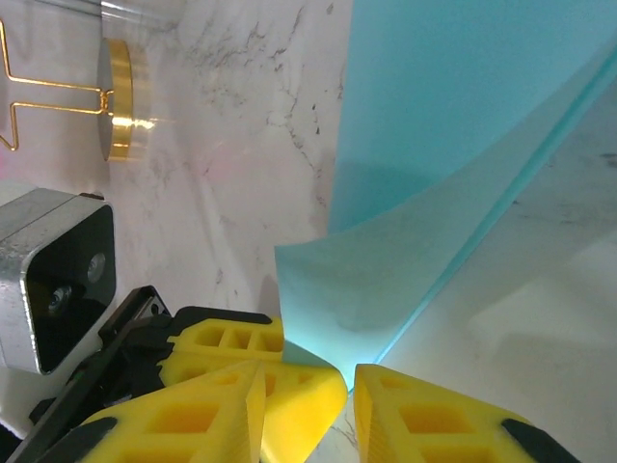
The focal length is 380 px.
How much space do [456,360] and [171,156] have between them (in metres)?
0.287

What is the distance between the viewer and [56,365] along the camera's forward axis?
117 mm

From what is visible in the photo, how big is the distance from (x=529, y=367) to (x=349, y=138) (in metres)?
0.089

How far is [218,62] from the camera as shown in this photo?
0.231 metres

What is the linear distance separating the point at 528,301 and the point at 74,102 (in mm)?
761

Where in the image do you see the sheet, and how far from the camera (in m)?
(463, 126), 0.099 m

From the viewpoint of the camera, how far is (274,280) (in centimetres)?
18.7

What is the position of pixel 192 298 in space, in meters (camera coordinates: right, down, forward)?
(-0.090, 0.050, 0.294)

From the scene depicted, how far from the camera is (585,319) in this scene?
7.9 cm

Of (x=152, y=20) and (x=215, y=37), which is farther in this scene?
(x=152, y=20)

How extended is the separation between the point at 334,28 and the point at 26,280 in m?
0.128

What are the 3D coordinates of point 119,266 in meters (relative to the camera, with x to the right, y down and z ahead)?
(-0.295, 0.050, 0.589)

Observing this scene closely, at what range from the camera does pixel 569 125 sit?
0.260ft

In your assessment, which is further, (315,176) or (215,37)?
(215,37)

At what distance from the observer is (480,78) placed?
0.311 feet

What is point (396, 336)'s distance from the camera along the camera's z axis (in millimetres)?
122

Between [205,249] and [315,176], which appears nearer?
[315,176]

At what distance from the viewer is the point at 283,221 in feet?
0.578
